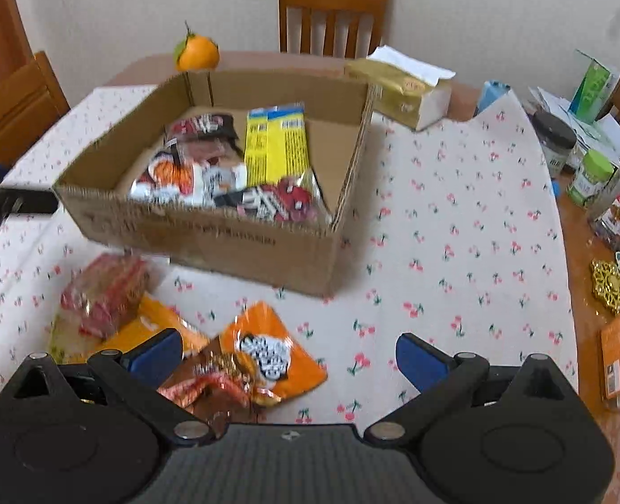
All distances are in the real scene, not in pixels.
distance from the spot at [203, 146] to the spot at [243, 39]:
1.125 m
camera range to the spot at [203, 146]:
0.340 m
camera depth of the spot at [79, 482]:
0.033 m
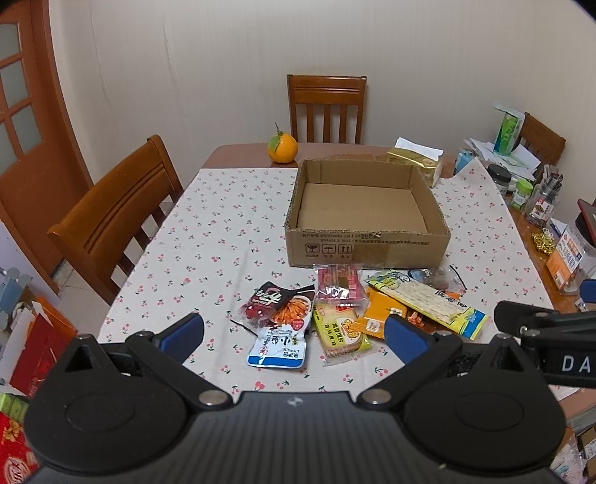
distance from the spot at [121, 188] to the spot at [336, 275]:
0.498 m
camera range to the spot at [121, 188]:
0.525 m
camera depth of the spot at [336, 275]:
0.396 m
